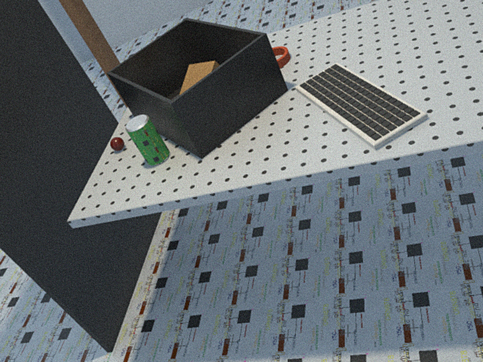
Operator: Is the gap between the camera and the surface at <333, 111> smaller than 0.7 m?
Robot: No.
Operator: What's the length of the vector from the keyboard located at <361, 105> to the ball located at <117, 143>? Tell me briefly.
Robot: That's roughly 0.68 m.
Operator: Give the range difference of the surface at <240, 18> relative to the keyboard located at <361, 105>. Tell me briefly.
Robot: Looks like 2.33 m.
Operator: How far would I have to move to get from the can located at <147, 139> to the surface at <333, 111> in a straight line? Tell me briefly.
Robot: Around 0.46 m.
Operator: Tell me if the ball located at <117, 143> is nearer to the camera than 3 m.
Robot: Yes.
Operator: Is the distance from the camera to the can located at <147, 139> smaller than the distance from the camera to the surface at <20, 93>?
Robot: Yes.
